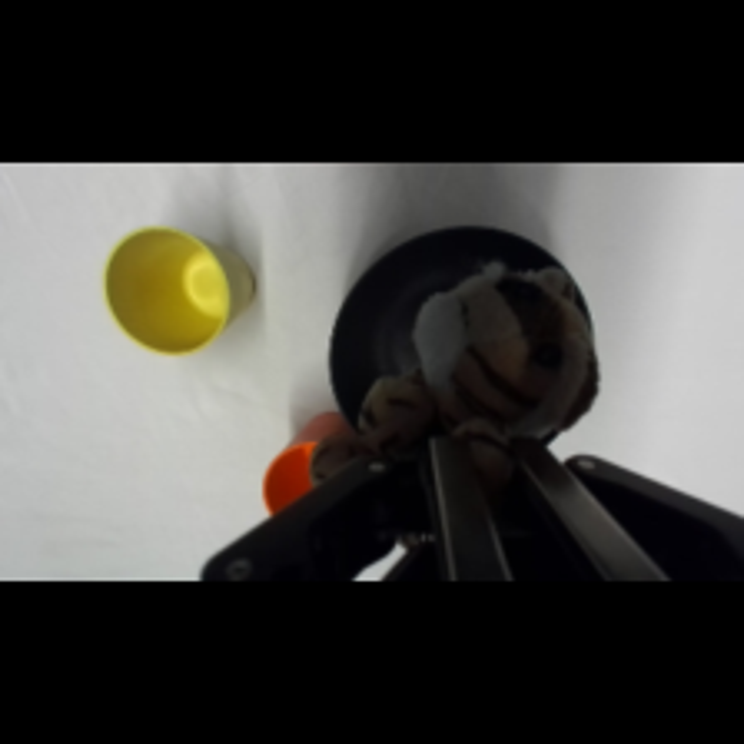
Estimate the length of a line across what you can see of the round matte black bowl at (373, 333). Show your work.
Real span ≈ 14.2 cm
Edge pixels: (333, 366), (509, 235)
Apparent span = √((509 - 333)² + (366 - 235)²) = 219 px
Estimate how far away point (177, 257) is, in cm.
30.1
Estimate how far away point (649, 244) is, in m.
0.302
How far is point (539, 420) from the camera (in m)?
0.121
